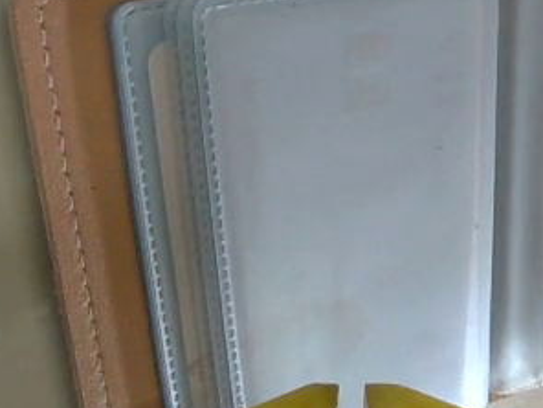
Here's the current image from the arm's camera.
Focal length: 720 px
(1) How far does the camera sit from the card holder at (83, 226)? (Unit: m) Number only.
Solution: 0.109
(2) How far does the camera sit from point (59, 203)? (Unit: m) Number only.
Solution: 0.107
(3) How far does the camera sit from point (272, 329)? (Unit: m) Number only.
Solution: 0.120
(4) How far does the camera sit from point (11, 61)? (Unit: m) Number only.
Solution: 0.100
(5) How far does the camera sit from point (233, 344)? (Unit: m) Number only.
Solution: 0.119
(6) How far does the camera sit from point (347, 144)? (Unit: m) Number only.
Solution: 0.112
